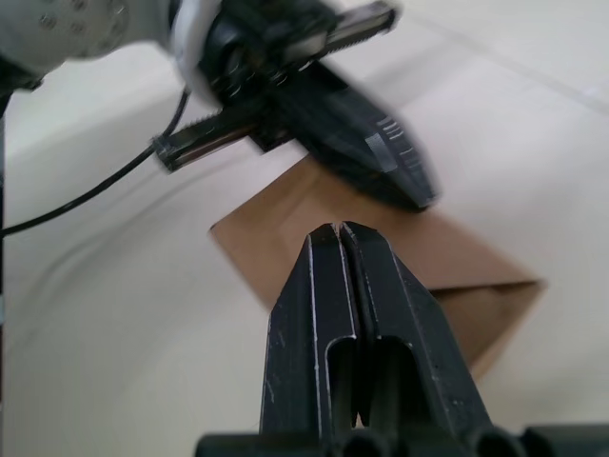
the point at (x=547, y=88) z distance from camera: 24.4 cm.
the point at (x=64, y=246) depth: 25.0 cm.
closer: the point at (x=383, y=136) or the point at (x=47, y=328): The point at (x=383, y=136).
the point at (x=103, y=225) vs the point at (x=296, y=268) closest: The point at (x=296, y=268).
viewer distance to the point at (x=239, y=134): 15.1 cm.
